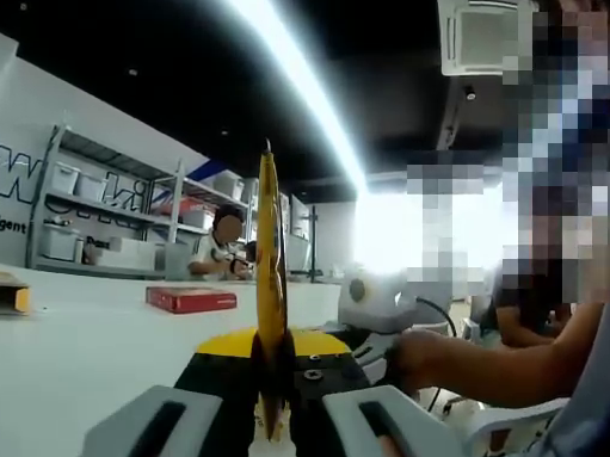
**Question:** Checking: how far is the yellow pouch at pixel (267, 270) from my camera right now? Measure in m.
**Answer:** 0.10 m

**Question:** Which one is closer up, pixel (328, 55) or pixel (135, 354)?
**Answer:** pixel (135, 354)

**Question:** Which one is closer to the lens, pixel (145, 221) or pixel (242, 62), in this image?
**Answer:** pixel (242, 62)

